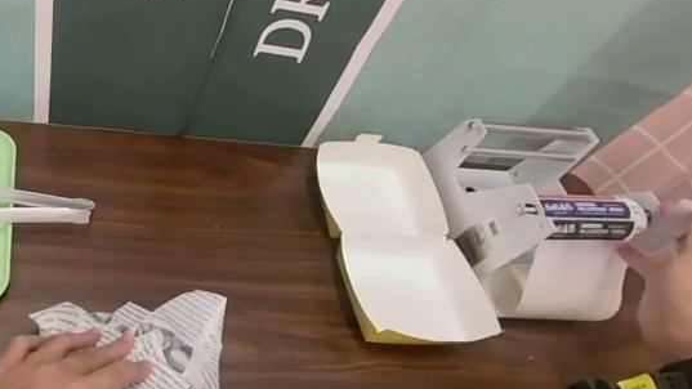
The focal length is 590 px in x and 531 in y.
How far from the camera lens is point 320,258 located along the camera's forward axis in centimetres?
60.6

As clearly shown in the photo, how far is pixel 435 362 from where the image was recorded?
1.901 ft

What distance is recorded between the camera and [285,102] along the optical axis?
2.105ft

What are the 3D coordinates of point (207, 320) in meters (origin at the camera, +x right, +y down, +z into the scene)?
(-0.105, 0.111, 0.462)

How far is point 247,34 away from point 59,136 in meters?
0.23

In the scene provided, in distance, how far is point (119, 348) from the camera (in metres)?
0.41

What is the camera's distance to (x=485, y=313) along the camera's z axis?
585 mm

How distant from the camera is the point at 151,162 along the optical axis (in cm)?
61.0

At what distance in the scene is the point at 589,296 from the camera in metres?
0.63

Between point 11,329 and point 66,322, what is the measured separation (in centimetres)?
6.0

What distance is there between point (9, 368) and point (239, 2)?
37.9 cm

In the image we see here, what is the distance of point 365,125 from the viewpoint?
27.64 inches

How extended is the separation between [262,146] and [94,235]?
0.788ft

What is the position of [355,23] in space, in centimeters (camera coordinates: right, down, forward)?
(0.6, -17.1, 57.9)

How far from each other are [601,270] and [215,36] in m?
0.41

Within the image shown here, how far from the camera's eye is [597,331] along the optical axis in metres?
0.70

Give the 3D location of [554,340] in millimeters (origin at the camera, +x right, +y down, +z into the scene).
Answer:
(189, 156, 660)
